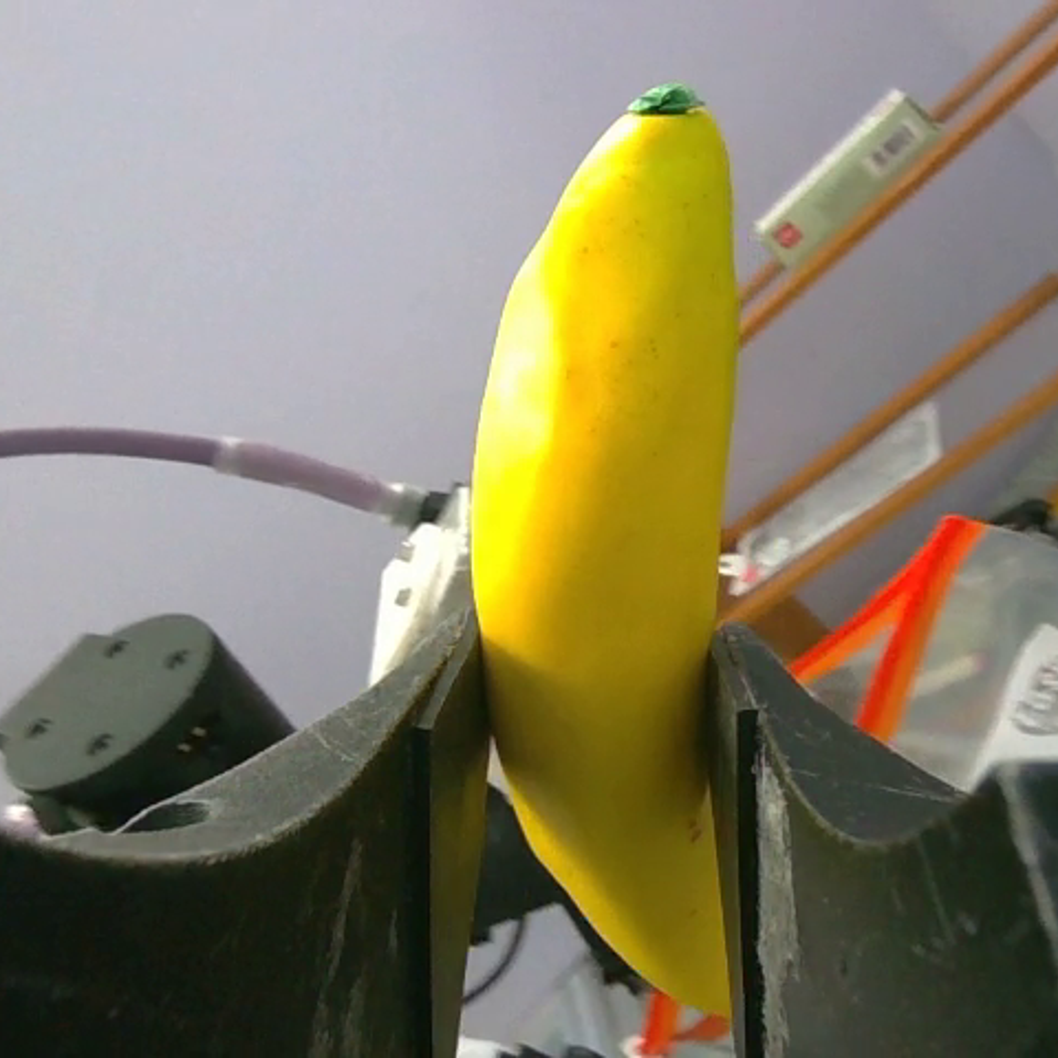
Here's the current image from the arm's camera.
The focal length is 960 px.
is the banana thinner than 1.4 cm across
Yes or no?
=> No
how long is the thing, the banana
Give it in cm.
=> 10.9 cm
